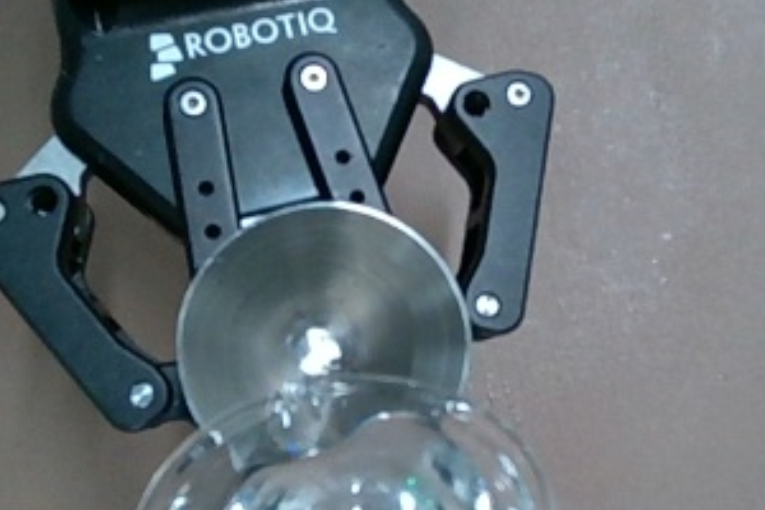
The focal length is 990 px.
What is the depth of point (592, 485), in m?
0.310
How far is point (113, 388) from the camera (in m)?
0.193
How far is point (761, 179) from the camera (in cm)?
32.0
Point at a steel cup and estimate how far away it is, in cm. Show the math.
Position in the image: (320, 332)
Edges: (180, 322), (458, 287)
Size in the image = √((458 − 180)² + (322 − 287)²) = 280 px
Physical size ≈ 4.8 cm
Depth = focal length × physical size / size in the image = 990 × 4.8 / 280 = 17.0 cm
